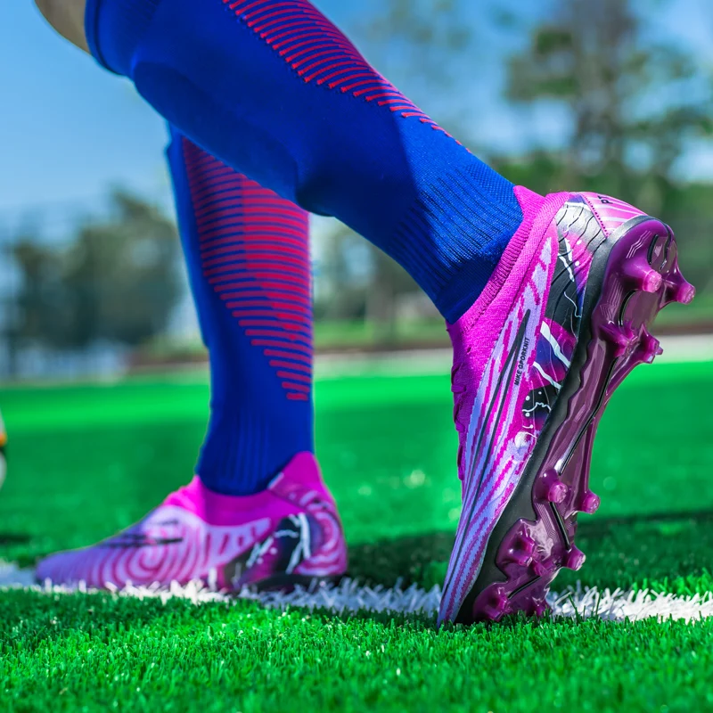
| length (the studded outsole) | 246 mm |
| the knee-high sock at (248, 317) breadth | 83 mm |
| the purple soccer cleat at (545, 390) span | 253 mm |
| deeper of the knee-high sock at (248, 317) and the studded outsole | the knee-high sock |
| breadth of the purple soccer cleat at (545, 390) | 89 mm |
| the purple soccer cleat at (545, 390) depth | 749 mm |
